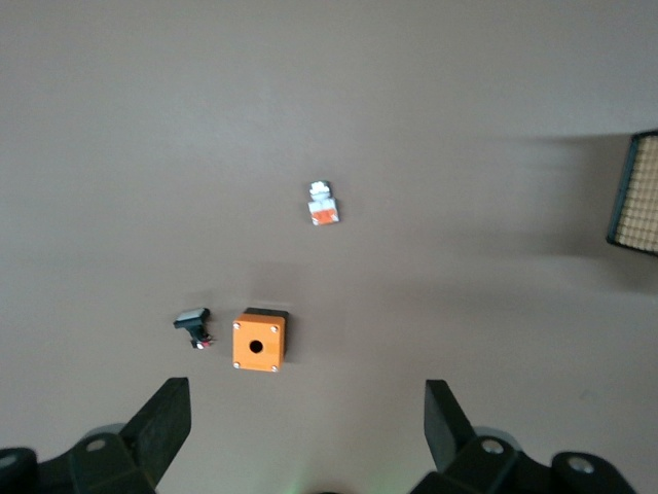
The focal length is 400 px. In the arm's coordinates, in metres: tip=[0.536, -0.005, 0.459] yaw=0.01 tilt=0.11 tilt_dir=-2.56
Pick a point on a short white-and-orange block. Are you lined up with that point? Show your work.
Short white-and-orange block: pixel (322, 203)
Where the gripper would land: (353, 246)
Offset right in the picture ≈ -0.043 m
Offset up in the picture ≈ 0.069 m
Picture right, in the arm's axes = (cos(yaw), sin(yaw)) = (cos(0.01), sin(0.01)) = (1.000, 0.010)
Picture up, in the arm's axes = (-sin(yaw), cos(yaw)) = (-0.010, 1.000)
Move = offset right × picture right + offset up × picture up = -0.043 × (1.000, 0.010) + 0.069 × (-0.010, 1.000) = (-0.044, 0.069) m
Goal = tip + move = (0.536, -0.005) + (-0.044, 0.069) = (0.492, 0.064) m
Length of the move = √((-0.044)² + 0.069²) = 0.082 m
Lined up (within 0.02 m)? 0.082 ≥ 0.02, so no
